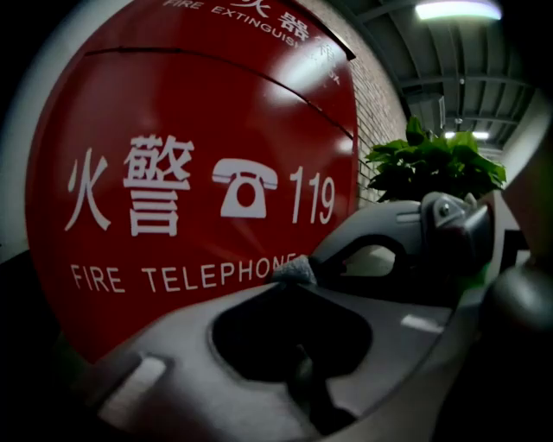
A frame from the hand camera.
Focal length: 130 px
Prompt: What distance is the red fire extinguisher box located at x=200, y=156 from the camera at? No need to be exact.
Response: 7 cm.

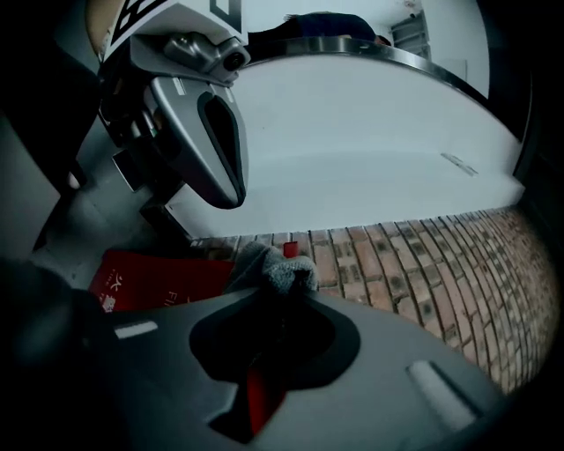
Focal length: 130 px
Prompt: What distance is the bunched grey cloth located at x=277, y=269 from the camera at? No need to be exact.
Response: 10 cm.

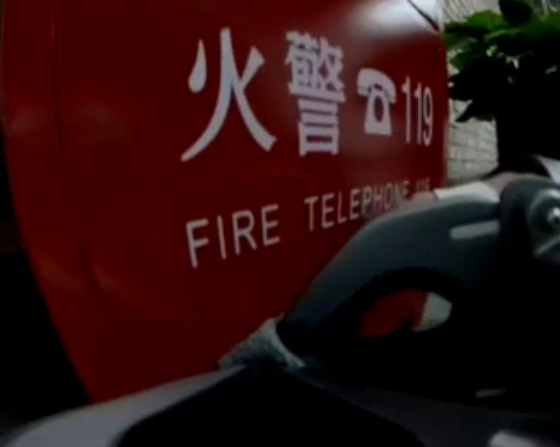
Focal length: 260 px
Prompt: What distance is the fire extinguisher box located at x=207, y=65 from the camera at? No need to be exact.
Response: 8 cm.

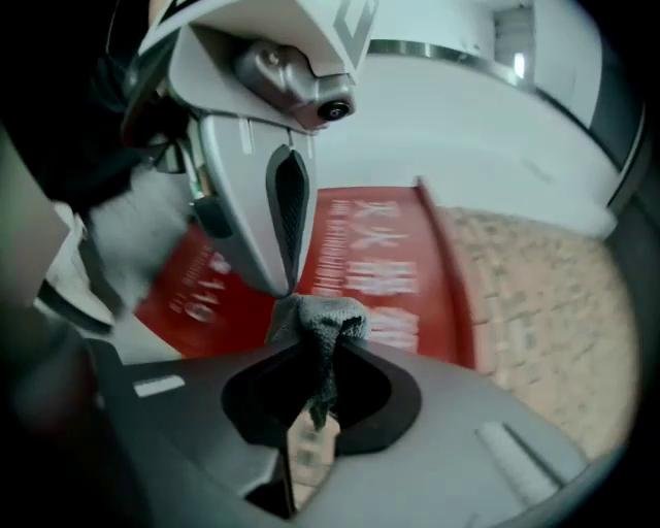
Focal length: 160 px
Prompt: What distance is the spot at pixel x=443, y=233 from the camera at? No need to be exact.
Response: 18 cm.

